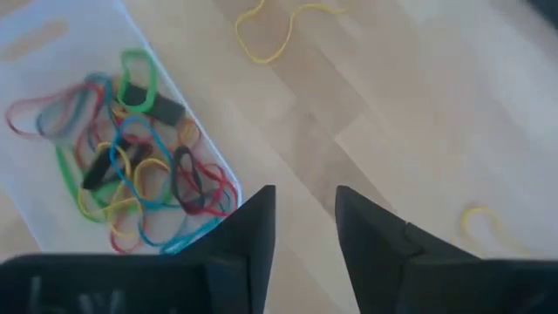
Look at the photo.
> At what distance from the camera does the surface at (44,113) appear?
10.1in.
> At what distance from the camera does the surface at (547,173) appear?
10.2in.
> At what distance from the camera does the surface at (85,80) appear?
10.3in.
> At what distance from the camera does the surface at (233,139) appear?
10.2in.
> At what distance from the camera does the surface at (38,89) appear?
10.3in.
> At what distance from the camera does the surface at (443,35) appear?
10.9in.
